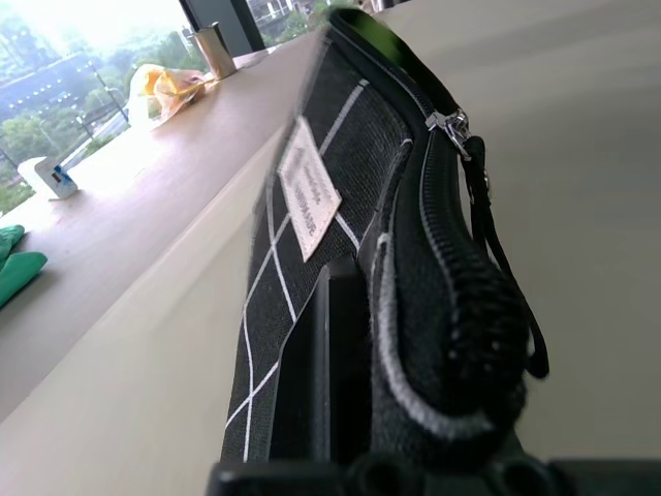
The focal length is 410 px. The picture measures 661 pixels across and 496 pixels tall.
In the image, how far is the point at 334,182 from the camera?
0.424 ft

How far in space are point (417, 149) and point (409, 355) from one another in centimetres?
4.8

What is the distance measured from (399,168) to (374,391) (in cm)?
4.9

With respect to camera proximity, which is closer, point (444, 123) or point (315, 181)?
point (444, 123)

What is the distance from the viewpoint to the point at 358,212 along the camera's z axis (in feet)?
0.383

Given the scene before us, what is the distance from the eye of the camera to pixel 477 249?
78mm

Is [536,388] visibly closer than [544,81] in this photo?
Yes

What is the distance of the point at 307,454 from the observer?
0.077 m

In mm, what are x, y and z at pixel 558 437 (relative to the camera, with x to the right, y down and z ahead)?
(54, 44, 95)

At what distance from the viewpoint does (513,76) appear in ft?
0.823

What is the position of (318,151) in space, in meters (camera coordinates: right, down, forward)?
(-0.004, -0.034, 0.138)

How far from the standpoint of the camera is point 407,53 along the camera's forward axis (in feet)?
0.378

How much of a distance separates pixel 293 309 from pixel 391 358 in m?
0.067

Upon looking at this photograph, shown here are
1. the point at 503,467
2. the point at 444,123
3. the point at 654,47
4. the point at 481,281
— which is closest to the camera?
the point at 503,467

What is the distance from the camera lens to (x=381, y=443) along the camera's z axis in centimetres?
6.9

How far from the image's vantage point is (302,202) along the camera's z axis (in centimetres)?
14.4

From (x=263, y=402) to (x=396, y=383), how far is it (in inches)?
2.58

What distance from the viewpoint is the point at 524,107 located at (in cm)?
21.8

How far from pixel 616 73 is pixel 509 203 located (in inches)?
4.46

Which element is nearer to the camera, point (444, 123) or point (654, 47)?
point (444, 123)

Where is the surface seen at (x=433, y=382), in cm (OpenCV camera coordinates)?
(1.6, 2.0, 6.2)

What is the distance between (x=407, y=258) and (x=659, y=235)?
10.1 centimetres

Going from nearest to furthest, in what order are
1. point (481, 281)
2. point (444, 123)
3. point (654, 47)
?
point (481, 281)
point (444, 123)
point (654, 47)
